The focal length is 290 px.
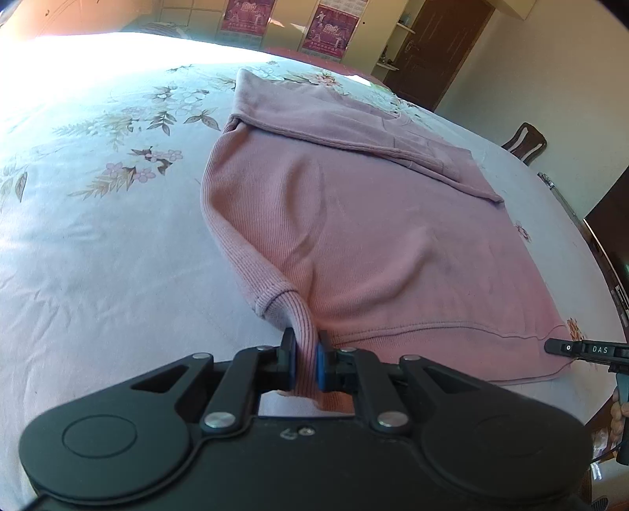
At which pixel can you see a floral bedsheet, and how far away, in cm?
[98, 244], 17.9 cm

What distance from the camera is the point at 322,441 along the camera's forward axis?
0.054 meters

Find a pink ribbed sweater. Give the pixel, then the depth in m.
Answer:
[374, 235], 0.282 m

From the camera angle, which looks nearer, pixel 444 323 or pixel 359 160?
pixel 444 323

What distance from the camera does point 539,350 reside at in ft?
0.892

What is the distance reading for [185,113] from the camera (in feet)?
1.064

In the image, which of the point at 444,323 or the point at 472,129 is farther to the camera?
the point at 472,129

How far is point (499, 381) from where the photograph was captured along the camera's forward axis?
0.224 meters

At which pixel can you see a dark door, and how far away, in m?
(440, 51), 2.541 m

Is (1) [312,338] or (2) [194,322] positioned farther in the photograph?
(2) [194,322]

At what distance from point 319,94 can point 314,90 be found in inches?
0.69

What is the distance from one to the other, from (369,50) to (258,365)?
10.039 feet

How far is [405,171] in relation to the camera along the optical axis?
0.398 meters

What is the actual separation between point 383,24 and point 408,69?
905mm

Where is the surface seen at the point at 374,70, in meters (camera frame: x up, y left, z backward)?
(2.106, -0.705, -2.567)

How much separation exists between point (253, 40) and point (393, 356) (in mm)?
2829

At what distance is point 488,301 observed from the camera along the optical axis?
28.5 centimetres

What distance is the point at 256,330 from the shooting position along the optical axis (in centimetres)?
18.6

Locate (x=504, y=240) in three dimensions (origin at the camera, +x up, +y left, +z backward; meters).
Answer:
(0.043, -0.317, -0.394)

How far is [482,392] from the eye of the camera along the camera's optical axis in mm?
64
